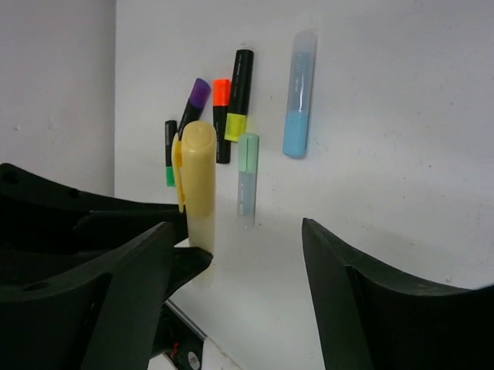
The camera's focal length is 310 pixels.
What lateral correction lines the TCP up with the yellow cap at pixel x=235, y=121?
For the yellow cap at pixel x=235, y=121: 9 mm to the left.
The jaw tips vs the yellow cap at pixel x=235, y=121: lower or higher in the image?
In the image, the jaw tips appear lower than the yellow cap at pixel x=235, y=121.
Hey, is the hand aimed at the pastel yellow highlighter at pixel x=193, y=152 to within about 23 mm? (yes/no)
no
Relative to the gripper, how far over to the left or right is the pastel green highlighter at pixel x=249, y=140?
Roughly 7 mm to the right.
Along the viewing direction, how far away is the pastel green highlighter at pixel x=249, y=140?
354 mm.
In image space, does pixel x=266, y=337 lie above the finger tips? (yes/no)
No.
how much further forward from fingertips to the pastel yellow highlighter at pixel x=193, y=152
Approximately 6 mm.
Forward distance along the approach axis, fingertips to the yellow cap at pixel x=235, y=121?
Around 208 mm to go.
